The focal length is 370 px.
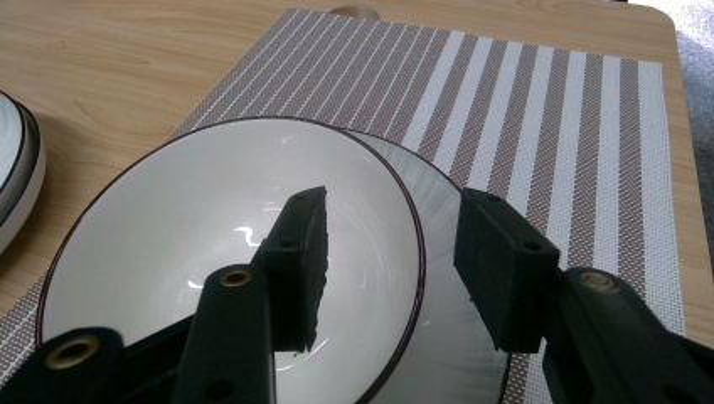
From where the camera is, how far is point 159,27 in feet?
1.090

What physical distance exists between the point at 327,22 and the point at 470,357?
28.6 cm

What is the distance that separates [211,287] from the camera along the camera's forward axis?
6.6 cm

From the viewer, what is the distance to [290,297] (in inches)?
2.89

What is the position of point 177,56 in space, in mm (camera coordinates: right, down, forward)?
(-149, -121, 303)

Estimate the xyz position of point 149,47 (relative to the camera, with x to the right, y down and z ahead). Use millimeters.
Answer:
(-179, -132, 314)

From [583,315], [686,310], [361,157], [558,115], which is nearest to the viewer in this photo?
[583,315]

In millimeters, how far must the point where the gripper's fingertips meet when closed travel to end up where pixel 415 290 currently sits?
22

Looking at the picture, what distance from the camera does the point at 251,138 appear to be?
144 mm

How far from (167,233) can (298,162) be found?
0.192ft

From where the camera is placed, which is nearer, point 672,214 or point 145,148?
point 672,214

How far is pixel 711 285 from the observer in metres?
0.168

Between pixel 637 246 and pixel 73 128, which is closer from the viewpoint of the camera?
pixel 637 246

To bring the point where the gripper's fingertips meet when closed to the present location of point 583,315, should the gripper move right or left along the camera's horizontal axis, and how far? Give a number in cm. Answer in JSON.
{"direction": "right", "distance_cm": 2.9}

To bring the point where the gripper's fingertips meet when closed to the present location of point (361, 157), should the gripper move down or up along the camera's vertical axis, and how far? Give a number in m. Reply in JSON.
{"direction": "up", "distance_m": 0.022}

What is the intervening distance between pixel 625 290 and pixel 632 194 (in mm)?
169

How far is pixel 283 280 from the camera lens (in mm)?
73

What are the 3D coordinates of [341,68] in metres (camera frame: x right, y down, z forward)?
(-0.012, -0.101, 0.278)

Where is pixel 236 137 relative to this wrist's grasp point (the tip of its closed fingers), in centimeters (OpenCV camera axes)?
(-5.6, -3.2, 3.1)

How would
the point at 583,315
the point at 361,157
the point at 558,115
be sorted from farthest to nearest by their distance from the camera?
the point at 558,115, the point at 361,157, the point at 583,315

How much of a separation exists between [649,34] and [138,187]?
0.358 m

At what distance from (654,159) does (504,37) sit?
0.463ft

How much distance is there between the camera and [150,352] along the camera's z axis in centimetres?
6.1

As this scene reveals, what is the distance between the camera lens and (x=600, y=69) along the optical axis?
10.15 inches

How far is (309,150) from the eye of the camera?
0.141 metres

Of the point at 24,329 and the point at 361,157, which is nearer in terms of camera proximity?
the point at 361,157

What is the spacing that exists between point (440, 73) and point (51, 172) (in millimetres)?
272
